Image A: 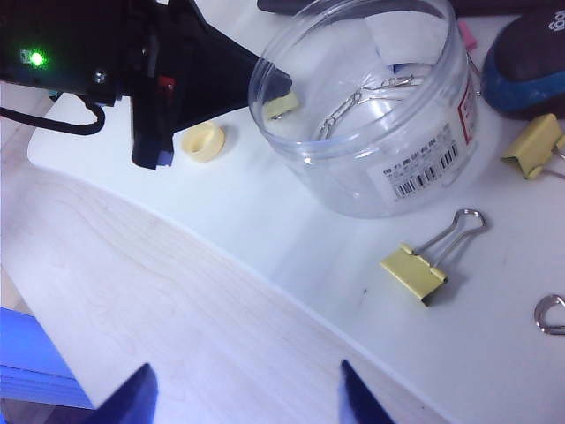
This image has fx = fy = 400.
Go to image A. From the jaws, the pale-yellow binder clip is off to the right as seen in the photo.
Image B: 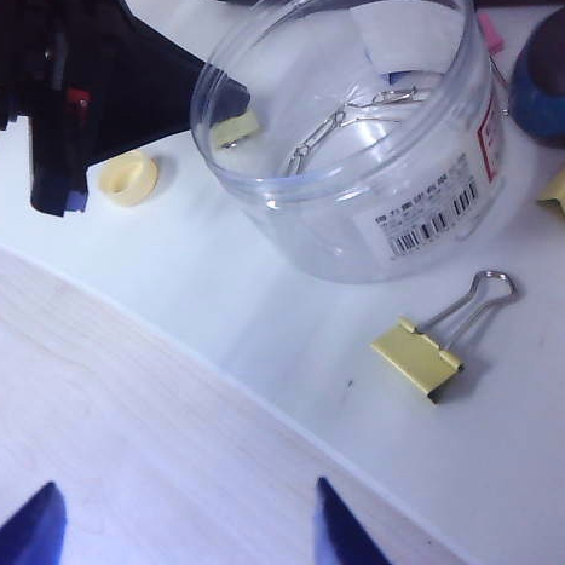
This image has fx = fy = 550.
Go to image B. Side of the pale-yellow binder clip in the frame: right.
